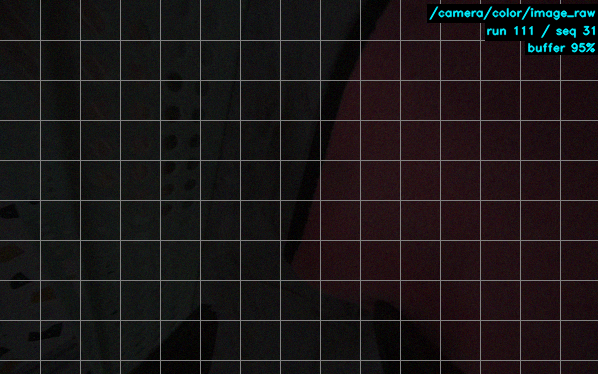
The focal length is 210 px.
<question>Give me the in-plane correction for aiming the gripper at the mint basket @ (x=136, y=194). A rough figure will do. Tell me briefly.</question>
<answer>Just 81 mm left and 39 mm up.</answer>
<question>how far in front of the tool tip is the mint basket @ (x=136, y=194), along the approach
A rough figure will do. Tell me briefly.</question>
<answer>That'd be 31 mm.</answer>
